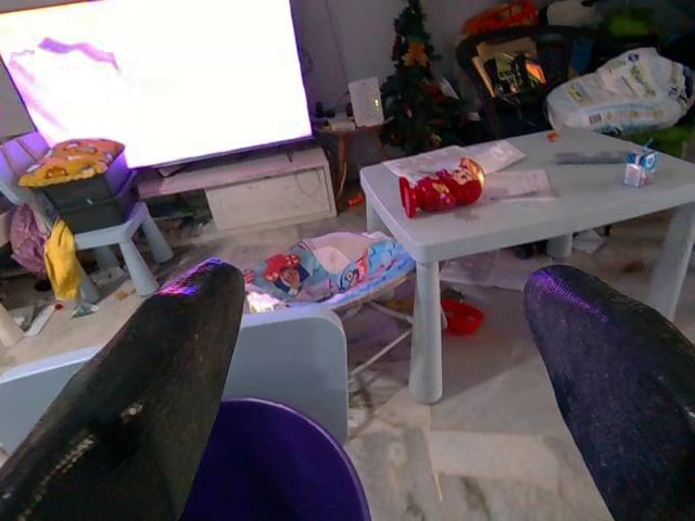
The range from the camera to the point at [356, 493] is 13.3 inches.
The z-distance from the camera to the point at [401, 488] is 36.4 inches.
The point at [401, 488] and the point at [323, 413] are 22.1 inches apart.
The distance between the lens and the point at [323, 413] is 19.0 inches.
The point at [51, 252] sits 60.7 inches from the camera.
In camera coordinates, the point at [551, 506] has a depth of 33.7 inches.
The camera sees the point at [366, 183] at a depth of 46.9 inches.
